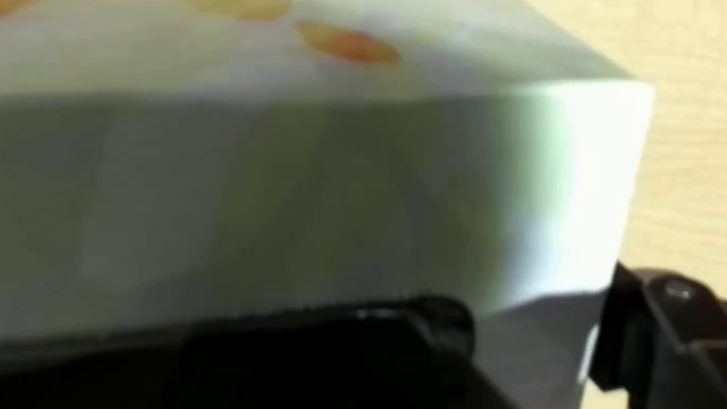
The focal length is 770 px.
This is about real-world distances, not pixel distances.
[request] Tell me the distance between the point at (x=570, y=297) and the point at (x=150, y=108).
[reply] 7 centimeters
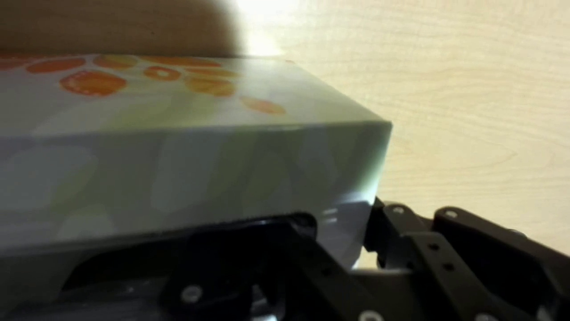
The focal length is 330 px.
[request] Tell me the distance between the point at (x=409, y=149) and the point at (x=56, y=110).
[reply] 28 centimeters
